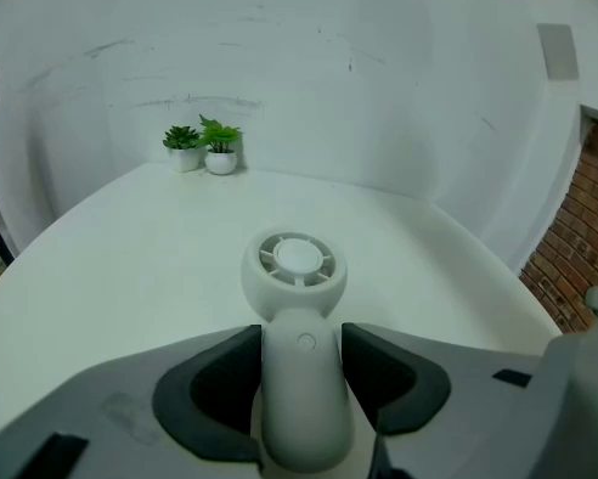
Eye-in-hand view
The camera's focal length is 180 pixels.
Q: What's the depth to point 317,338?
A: 8.1cm.
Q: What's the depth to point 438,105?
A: 31.4cm.
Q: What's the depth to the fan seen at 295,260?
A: 10.7cm.
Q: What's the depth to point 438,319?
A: 13.9cm.
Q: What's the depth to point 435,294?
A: 16.5cm.
